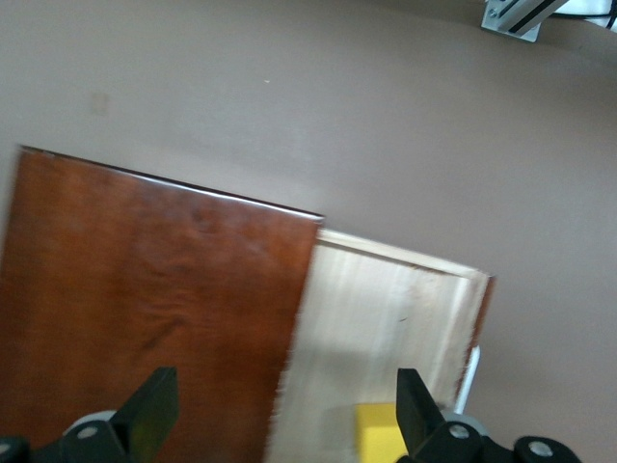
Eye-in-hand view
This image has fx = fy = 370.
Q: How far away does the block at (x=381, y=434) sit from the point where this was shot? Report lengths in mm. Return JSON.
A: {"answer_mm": 397}
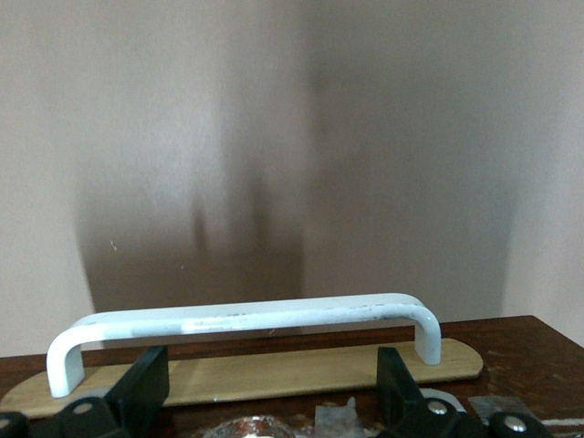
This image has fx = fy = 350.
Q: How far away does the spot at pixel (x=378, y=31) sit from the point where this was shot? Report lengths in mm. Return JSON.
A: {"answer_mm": 251}
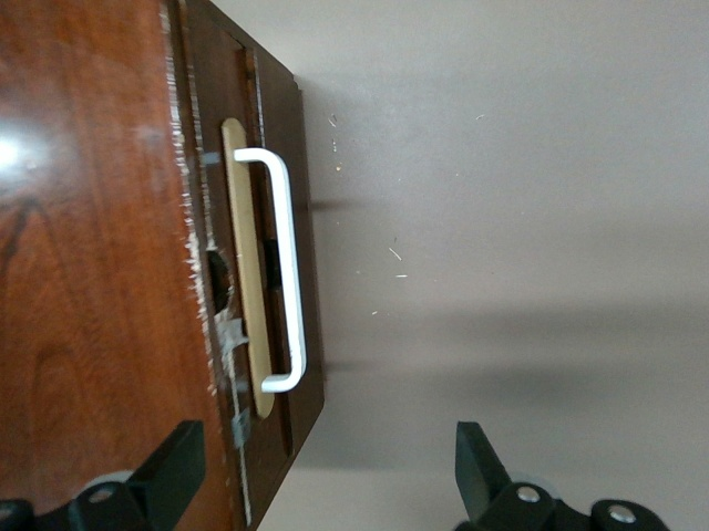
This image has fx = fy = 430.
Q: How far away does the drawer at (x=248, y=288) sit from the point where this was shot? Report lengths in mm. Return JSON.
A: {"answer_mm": 283}
